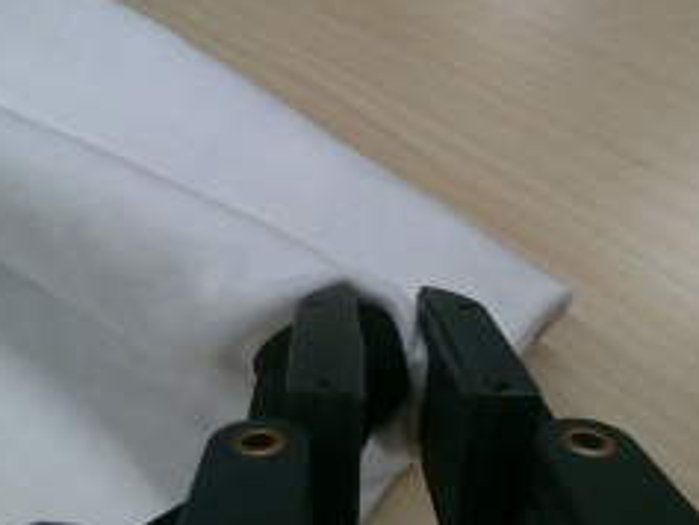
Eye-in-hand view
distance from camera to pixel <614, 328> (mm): 198
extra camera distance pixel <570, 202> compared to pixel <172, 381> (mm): 61
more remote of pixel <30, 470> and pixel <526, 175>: pixel <526, 175>
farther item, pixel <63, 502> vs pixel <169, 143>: pixel <169, 143>
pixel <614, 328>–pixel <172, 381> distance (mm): 133
